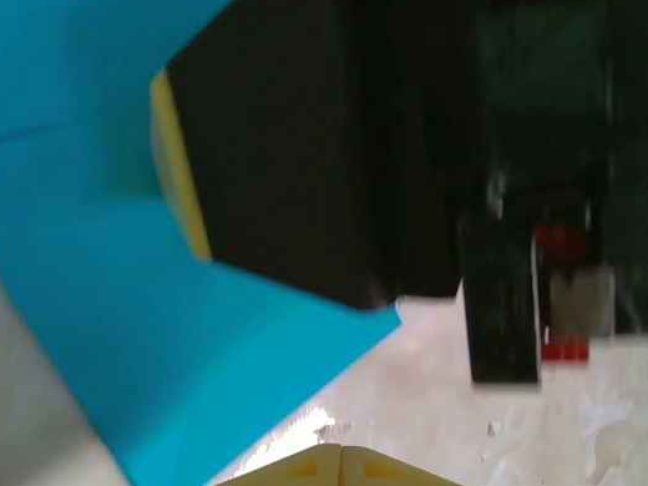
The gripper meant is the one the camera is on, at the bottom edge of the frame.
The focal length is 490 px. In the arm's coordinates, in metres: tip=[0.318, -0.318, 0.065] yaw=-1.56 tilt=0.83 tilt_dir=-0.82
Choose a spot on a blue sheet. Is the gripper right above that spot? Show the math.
Blue sheet: pixel (185, 357)
Spot straight below the gripper: (225, 424)
Offset right in the picture ≈ -0.012 m
Offset up in the picture ≈ 0.019 m
Picture right, in the arm's axes = (cos(yaw), sin(yaw)) = (cos(-1.56), sin(-1.56)) = (0.011, -1.000)
Picture up, in the arm's axes = (-sin(yaw), cos(yaw)) = (1.000, 0.011)
Move = offset right × picture right + offset up × picture up = -0.012 × (0.011, -1.000) + 0.019 × (1.000, 0.011) = (0.019, 0.012) m
New position = tip + move = (0.318, -0.318) + (0.019, 0.012) = (0.337, -0.306) m
Distance to move = √(0.019² + 0.012²) = 0.022 m
Lined up (within 0.02 m)? 0.022 ≥ 0.02, so no
